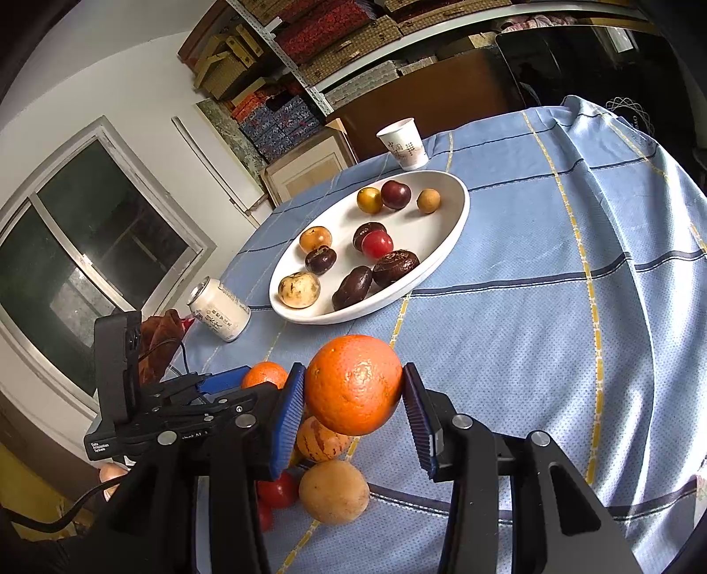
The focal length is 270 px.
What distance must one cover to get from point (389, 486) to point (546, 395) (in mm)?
111

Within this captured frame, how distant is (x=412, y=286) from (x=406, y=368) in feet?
0.372

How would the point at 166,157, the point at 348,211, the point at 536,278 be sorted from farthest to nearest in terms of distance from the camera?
1. the point at 166,157
2. the point at 348,211
3. the point at 536,278

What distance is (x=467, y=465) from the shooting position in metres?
0.056

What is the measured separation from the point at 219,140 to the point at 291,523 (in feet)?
6.046

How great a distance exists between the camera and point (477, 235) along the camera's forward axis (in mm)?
244

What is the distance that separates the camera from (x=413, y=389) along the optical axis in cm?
9.6

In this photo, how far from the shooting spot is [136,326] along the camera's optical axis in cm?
18.3

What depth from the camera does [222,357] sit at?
1.205 ft

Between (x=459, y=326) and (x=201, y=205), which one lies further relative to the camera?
(x=201, y=205)

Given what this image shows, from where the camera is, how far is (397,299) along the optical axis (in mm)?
245

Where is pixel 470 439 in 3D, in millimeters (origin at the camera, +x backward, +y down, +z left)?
(-66, 40, -33)

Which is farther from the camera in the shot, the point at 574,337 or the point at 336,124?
the point at 336,124

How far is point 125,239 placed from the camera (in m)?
1.045

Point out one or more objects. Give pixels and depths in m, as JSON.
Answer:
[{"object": "blue checked cloth", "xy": [575, 309], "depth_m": 0.142}, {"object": "white oval plate", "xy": [446, 247], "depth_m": 0.203}]

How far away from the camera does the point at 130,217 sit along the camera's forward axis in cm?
105.7

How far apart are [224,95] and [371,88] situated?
38.53 inches

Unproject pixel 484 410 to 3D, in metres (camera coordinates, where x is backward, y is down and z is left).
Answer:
(-0.143, 0.066, -0.078)
